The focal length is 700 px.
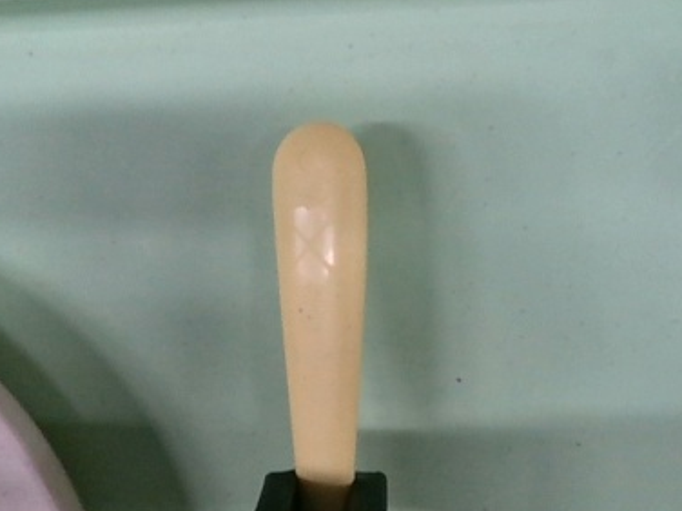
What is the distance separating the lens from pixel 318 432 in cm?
14.6

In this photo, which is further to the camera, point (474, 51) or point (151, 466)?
point (151, 466)

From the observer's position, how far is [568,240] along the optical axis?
0.16m

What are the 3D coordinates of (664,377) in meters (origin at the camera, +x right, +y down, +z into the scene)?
(0.074, 0.028, 0.157)

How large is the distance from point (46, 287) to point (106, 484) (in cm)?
5.6

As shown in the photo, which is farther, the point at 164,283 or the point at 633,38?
the point at 164,283

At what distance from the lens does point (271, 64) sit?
0.531ft

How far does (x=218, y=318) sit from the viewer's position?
0.581 feet

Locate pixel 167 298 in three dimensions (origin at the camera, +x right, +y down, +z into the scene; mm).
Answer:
(-43, 11, 179)

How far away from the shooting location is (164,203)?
6.85 inches

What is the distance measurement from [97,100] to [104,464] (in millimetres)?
97

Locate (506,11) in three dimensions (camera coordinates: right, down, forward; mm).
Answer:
(36, -52, 149)

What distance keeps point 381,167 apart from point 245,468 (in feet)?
0.28

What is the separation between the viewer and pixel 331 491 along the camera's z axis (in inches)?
5.85

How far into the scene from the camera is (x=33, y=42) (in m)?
0.17

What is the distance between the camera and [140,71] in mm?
168

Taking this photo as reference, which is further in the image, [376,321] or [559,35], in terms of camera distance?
[376,321]

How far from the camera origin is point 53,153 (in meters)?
0.18

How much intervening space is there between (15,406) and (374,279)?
9.8 cm

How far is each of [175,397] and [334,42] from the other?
9.8 cm

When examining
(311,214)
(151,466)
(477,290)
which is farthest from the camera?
(151,466)

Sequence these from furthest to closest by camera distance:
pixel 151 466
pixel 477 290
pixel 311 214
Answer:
pixel 151 466 > pixel 477 290 > pixel 311 214

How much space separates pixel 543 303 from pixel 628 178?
0.03 metres
